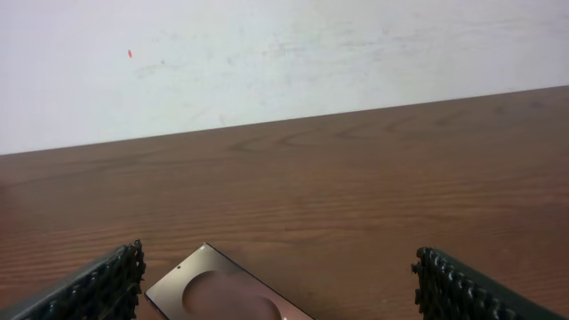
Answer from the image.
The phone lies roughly 8.3 inches from the fingertips.
